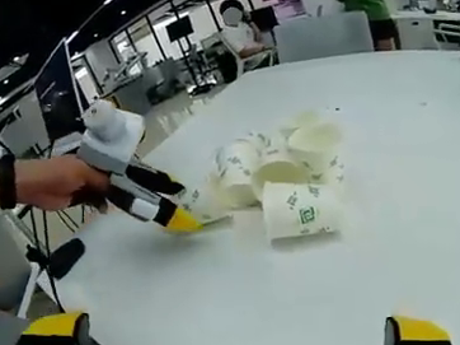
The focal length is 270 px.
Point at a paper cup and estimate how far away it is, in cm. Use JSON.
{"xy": [294, 209], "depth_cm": 28.1}
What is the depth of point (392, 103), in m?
0.495
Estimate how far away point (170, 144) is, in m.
0.749
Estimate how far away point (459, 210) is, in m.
0.241
